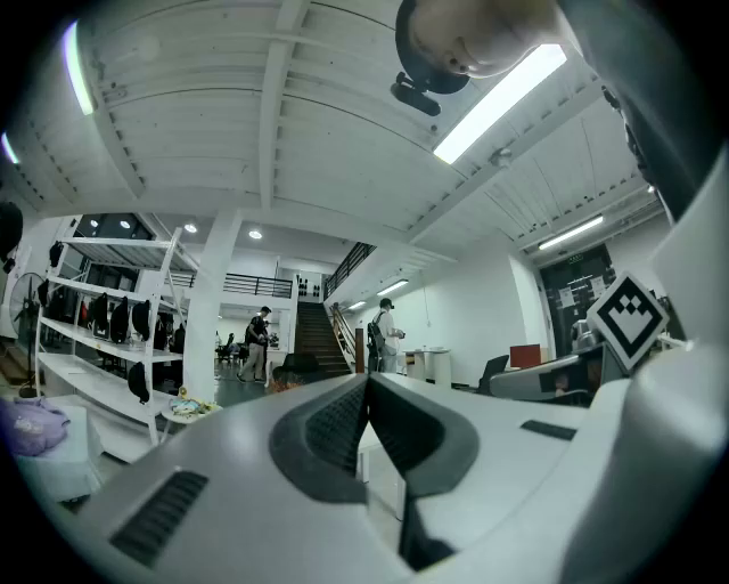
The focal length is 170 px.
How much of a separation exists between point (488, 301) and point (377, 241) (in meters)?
2.05

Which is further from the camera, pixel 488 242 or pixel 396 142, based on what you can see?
pixel 488 242

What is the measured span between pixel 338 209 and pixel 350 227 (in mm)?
277

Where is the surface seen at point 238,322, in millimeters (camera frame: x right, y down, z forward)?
(-4774, 1121, 5518)

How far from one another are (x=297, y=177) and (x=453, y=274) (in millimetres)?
3038

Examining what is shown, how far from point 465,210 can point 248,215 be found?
2.73 meters

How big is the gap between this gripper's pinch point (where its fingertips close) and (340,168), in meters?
1.91

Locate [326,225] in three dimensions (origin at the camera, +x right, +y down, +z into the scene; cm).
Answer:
(-49.7, -82.8, 201.7)

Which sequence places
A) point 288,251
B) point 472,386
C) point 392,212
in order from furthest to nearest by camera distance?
point 288,251
point 472,386
point 392,212

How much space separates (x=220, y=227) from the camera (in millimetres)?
1412

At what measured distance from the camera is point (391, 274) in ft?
13.56

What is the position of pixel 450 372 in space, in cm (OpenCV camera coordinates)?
(146.0, 139.8, 266.6)

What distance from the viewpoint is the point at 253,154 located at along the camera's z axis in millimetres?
1202

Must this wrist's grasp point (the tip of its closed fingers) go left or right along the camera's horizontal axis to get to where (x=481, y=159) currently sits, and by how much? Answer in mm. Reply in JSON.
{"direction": "right", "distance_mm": 1128}

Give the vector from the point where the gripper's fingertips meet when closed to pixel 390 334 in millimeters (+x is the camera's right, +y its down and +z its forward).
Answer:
(361, 614, 2523)

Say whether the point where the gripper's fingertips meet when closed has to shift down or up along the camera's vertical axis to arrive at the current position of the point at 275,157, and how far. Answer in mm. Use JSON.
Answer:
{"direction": "up", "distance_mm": 1335}

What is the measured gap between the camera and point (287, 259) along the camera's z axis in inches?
247.57

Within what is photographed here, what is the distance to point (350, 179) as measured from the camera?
1.64 m

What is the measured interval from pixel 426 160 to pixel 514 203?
146.4cm

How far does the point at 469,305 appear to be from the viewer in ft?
9.17

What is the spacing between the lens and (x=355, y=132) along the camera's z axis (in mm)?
1147

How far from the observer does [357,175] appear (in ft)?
5.20

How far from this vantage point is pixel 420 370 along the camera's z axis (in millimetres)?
3184

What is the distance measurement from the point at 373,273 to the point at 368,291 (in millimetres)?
1283

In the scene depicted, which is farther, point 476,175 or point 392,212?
point 392,212

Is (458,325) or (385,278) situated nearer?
(458,325)

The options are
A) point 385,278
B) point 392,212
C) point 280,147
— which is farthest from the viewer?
point 385,278
